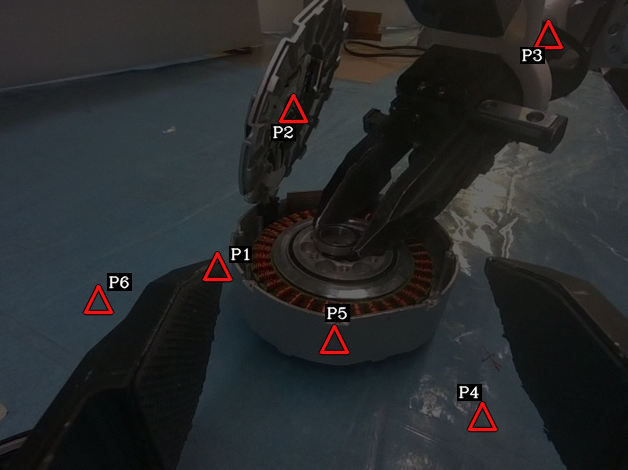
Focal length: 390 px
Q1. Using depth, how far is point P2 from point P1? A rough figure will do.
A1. Measured point to point, point P2 and point P1 are 9 cm apart.

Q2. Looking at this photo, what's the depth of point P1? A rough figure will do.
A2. Point P1 has a depth from the camera of 10 cm.

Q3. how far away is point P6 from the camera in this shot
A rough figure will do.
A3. From the viewpoint of this photo, point P6 is 17 cm away.

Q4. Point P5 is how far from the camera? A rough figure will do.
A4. Measured from the camera, point P5 is 13 cm away.

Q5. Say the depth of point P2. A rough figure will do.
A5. The depth of point P2 is 17 cm.

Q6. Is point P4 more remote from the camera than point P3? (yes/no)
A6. no

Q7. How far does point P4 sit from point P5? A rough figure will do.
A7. A string stretched from point P5 to point P4 would measure 6 cm.

